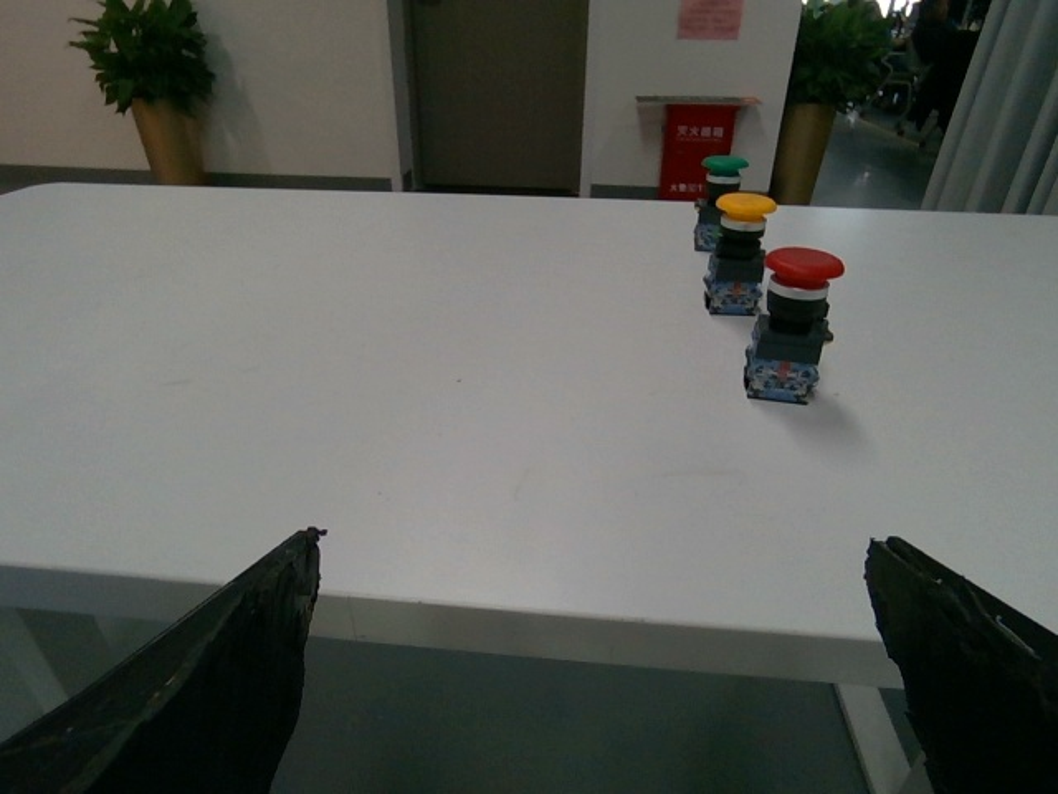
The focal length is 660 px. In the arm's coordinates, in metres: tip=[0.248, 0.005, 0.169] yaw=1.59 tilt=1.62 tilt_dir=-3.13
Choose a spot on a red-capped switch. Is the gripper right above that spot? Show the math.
Red-capped switch: pixel (789, 323)
Where the gripper would land: below the image
Error right in the image ≈ 0.121 m
Error up in the image ≈ 0.233 m
Image right, in the arm's axes = (cos(yaw), sin(yaw)) = (cos(1.59), sin(1.59)) = (-0.019, 1.000)
Image up, in the arm's axes = (-sin(yaw), cos(yaw)) = (-1.000, -0.019)
Move = error right × image right + error up × image up = 0.121 × (-0.019, 1.000) + 0.233 × (-1.000, -0.019) = (-0.235, 0.117) m
Target = tip + move = (0.248, 0.005) + (-0.235, 0.117) = (0.013, 0.122) m
Length of the move = √((-0.235)² + 0.117²) = 0.263 m
Lined up (within 0.02 m)? 0.263 ≥ 0.02, so no
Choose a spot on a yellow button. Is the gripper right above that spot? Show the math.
Yellow button: pixel (741, 252)
Where the gripper would land: below the image
Error right in the image ≈ 0.131 m
Error up in the image ≈ 0.355 m
Image right, in the arm's axes = (cos(yaw), sin(yaw)) = (cos(1.59), sin(1.59)) = (-0.019, 1.000)
Image up, in the arm's axes = (-sin(yaw), cos(yaw)) = (-1.000, -0.019)
Move = error right × image right + error up × image up = 0.131 × (-0.019, 1.000) + 0.355 × (-1.000, -0.019) = (-0.357, 0.124) m
Target = tip + move = (0.248, 0.005) + (-0.357, 0.124) = (-0.109, 0.129) m
Length of the move = √((-0.357)² + 0.124²) = 0.378 m
Lined up (within 0.02 m)? 0.378 ≥ 0.02, so no
